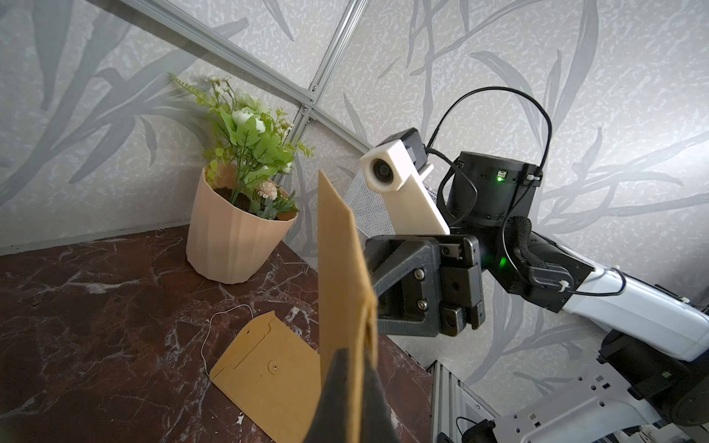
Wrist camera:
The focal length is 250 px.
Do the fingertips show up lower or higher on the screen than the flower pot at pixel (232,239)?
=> The fingertips are lower in the image.
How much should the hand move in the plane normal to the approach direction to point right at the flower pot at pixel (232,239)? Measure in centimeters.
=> You'd move 22.4 centimeters left and 15.0 centimeters down.
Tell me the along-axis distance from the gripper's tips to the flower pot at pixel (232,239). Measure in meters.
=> I'd say 0.337 meters.
